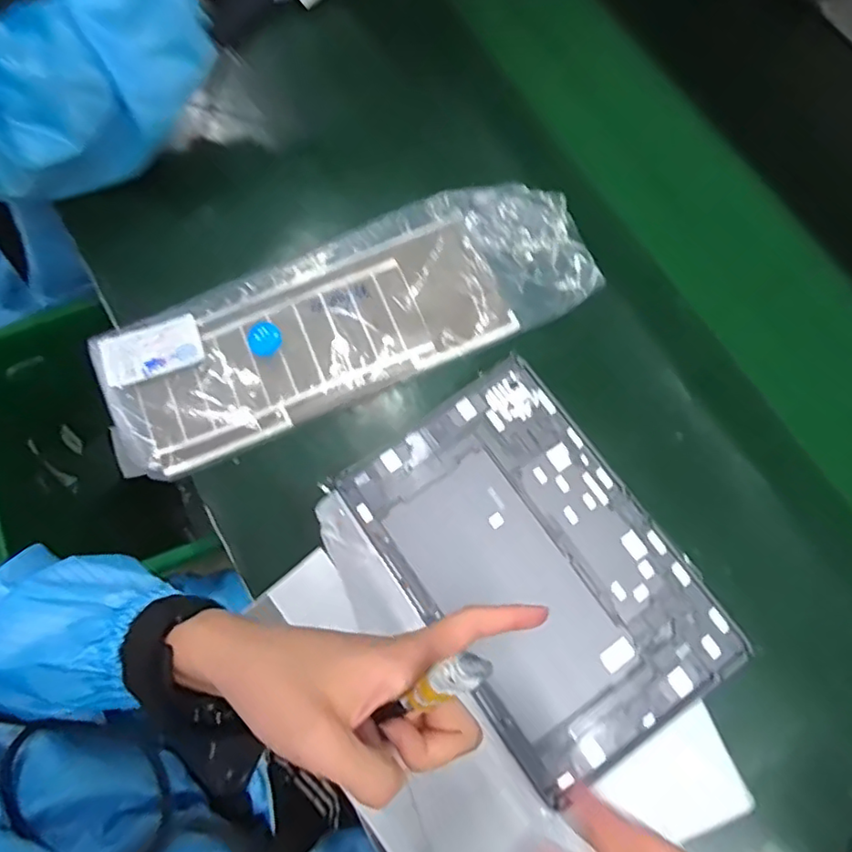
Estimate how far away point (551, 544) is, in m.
0.401
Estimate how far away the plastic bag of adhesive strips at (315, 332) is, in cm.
45.1
